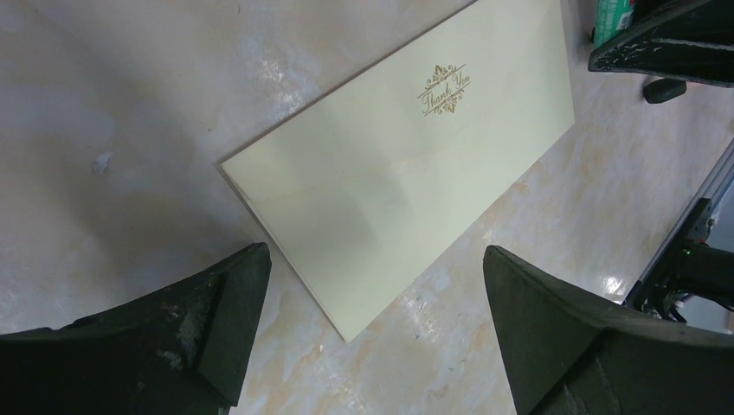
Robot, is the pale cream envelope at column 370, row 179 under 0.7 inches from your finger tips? nope
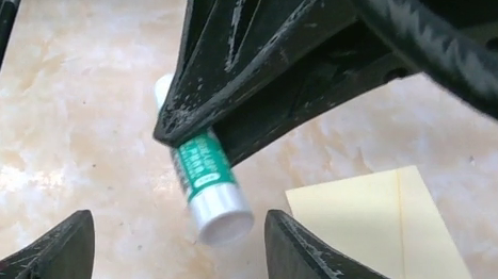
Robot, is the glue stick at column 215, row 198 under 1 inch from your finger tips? yep
